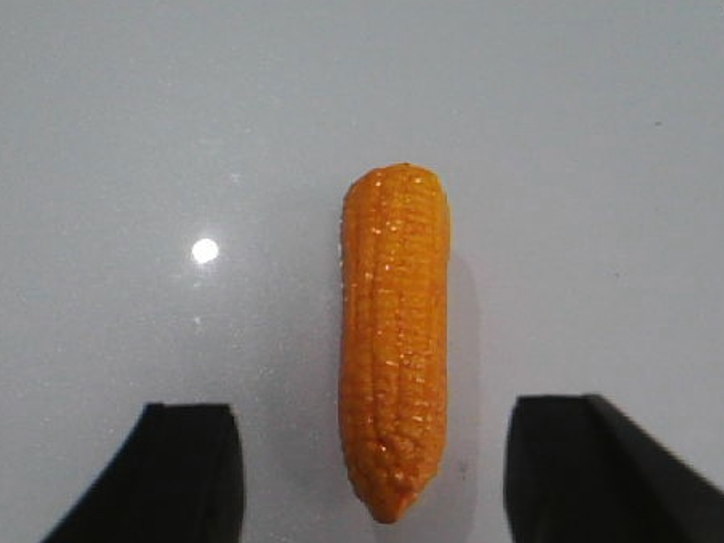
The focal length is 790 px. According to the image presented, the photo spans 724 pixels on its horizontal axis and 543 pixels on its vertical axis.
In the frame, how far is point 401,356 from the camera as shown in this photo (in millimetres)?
277

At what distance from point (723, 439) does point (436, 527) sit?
4.43 inches

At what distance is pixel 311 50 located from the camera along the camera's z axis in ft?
1.315

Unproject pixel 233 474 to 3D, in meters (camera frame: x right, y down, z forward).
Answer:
(-0.017, 0.026, 0.104)

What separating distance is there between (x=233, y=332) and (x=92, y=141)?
12.6cm

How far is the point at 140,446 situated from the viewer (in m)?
0.098

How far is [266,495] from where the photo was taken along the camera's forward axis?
29.6 cm

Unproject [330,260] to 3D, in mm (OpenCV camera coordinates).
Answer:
(-14, -5, 343)

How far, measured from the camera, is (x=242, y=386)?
1.039 ft

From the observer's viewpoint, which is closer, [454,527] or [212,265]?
[454,527]

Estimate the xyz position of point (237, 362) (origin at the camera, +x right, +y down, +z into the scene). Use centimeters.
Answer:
(-5.0, 3.7, 32.1)

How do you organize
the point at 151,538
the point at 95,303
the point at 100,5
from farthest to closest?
the point at 100,5 → the point at 95,303 → the point at 151,538

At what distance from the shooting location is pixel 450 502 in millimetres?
293

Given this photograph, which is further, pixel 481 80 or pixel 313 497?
pixel 481 80

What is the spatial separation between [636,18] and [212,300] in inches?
10.15

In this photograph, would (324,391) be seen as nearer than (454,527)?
No

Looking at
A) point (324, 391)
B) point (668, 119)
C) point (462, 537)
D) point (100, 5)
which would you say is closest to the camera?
point (462, 537)

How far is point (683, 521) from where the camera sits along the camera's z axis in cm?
8.1

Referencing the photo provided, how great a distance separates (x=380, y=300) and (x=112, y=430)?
0.118 m

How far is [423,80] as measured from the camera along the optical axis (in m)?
0.389

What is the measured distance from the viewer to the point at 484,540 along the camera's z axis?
28.6cm

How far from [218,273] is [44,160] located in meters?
0.108

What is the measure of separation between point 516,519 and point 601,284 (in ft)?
0.785
